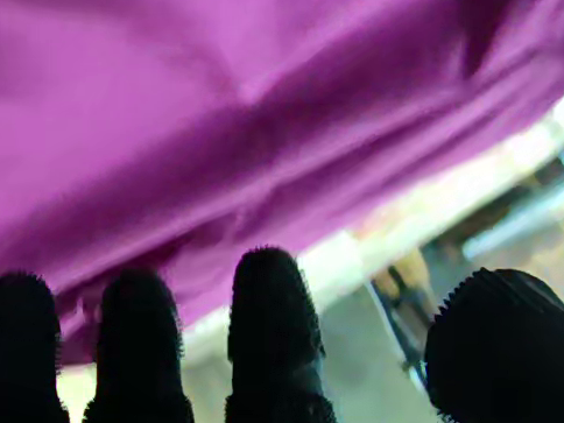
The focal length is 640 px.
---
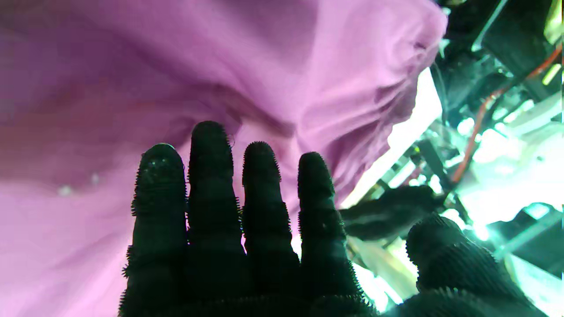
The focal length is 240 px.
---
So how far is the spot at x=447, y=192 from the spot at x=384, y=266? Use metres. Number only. 1.409
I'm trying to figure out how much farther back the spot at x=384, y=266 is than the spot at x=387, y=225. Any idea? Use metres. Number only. 1.175
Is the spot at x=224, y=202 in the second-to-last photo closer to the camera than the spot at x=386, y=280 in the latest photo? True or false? true
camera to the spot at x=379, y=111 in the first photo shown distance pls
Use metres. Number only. 0.259
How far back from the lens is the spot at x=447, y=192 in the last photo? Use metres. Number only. 0.282
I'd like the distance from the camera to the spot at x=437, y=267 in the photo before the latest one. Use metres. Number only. 1.654
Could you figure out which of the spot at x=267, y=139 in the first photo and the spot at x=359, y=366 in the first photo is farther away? spot at x=359, y=366 in the first photo
